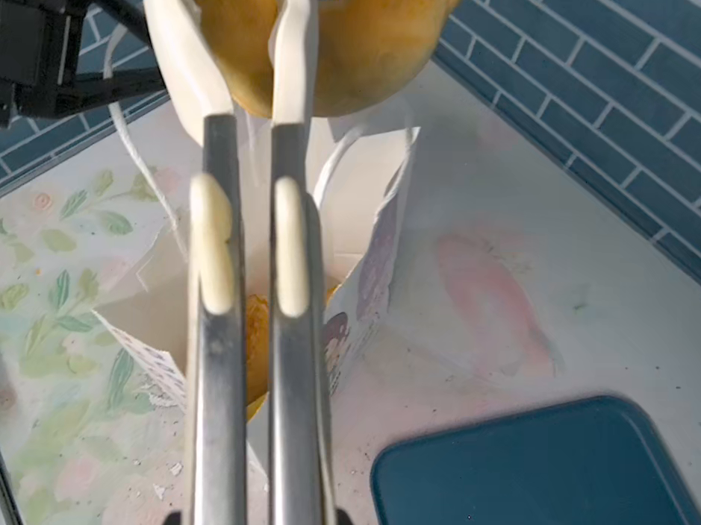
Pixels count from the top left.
Quick one: depth of the spot at pixel x=381, y=324?
1. 0.575 metres
2. 0.290 metres
1
Checking: how far is the spot at pixel x=620, y=209 from my camera right now?
1. 0.670 metres
2. 0.177 metres
3. 0.344 metres
4. 0.091 metres
1
Say how far the spot at pixel x=207, y=166 is from the spot at pixel x=155, y=438.
1. 1.047 metres
2. 0.478 metres
2
